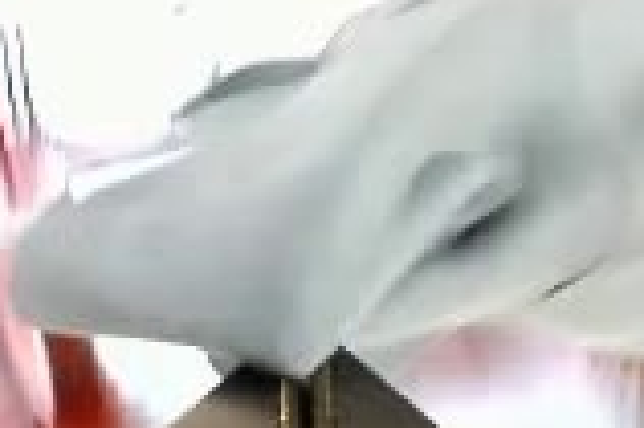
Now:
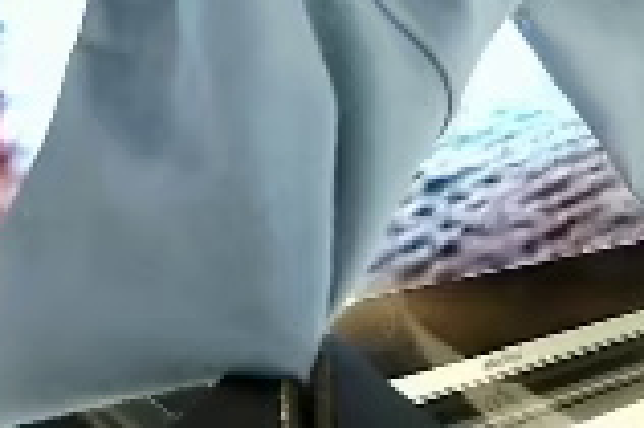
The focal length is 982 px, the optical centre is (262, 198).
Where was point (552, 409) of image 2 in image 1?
out of view
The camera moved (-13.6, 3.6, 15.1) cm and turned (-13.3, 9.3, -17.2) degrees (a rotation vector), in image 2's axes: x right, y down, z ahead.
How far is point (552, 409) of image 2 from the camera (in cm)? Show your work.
Match in image 1: out of view, so can't triangulate
Depth ~ 36.4 cm
